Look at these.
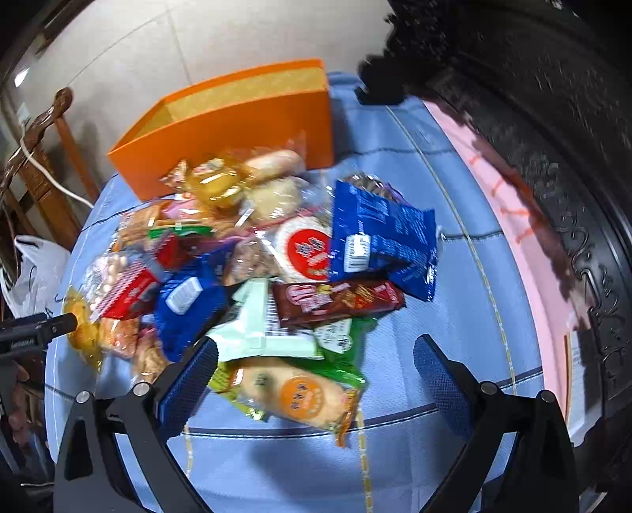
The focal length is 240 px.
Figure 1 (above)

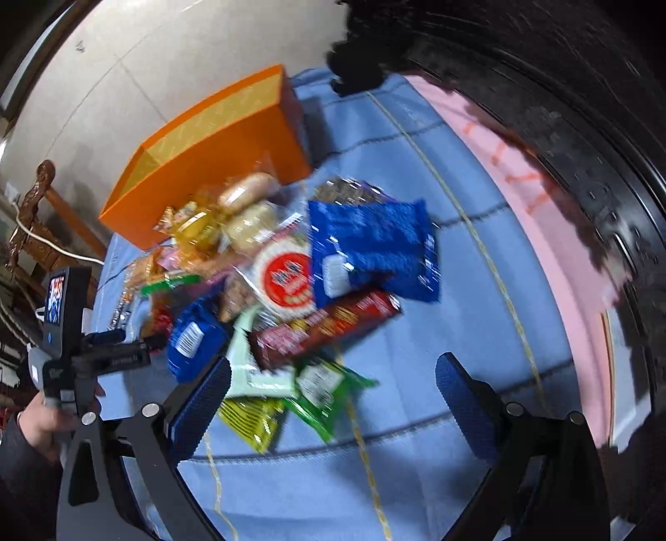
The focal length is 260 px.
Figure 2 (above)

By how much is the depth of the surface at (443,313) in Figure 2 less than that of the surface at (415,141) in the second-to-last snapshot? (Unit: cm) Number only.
13.7
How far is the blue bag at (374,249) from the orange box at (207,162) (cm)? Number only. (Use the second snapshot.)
22.1
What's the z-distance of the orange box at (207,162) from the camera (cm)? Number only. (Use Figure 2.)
25.3
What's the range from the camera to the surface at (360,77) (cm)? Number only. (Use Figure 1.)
37.5
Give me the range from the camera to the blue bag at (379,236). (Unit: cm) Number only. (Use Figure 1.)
18.1
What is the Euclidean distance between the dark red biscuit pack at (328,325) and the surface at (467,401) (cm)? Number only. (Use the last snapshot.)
12.2
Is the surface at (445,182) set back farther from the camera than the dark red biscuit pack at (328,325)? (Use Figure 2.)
Yes.
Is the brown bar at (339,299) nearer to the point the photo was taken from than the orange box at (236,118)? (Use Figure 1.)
Yes.
